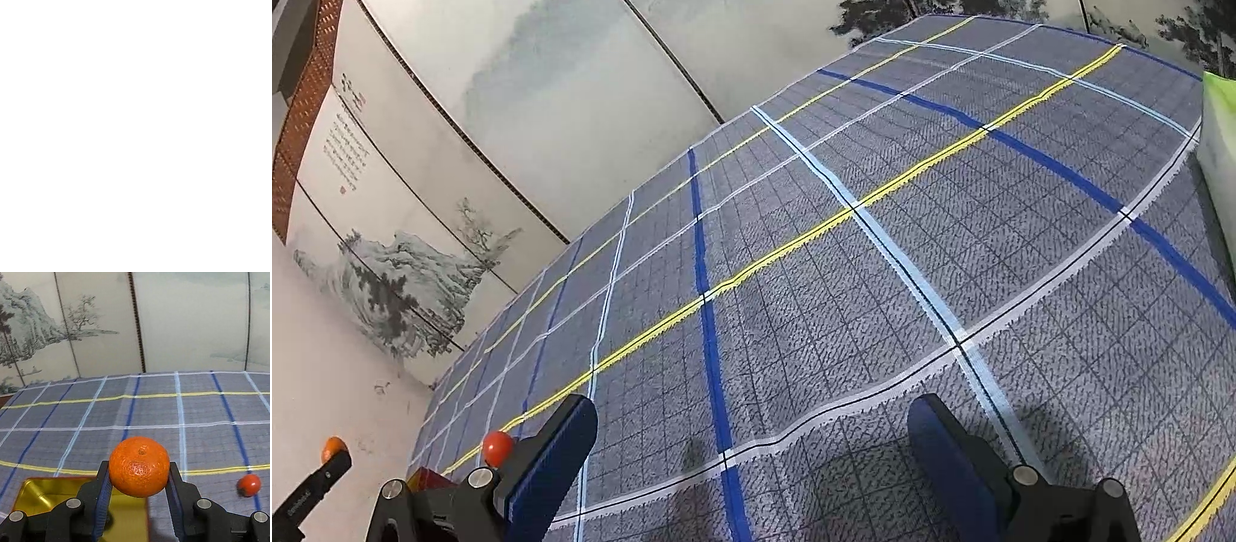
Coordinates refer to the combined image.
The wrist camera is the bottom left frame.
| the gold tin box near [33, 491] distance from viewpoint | 24.4cm |
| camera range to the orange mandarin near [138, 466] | 9.7cm |
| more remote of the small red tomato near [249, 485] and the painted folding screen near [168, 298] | the painted folding screen |
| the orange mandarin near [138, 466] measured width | 3.3cm |
